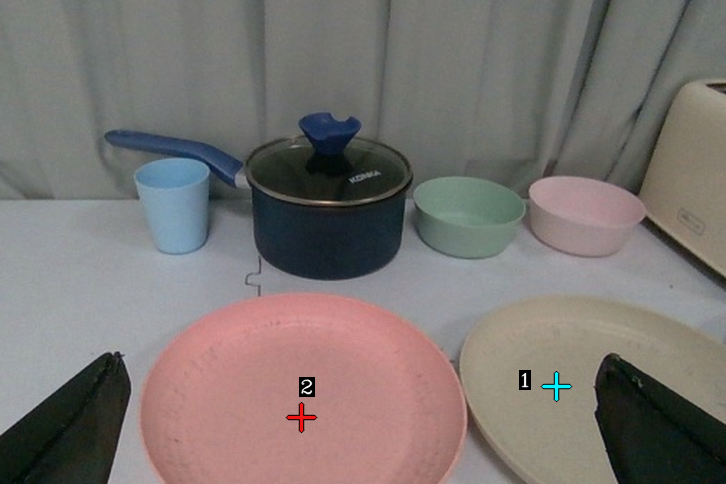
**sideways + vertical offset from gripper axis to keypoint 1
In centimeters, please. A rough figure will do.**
right by 19; down by 25

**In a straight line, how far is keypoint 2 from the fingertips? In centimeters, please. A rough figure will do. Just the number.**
34

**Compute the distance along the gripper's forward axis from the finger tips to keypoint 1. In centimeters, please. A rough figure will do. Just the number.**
24

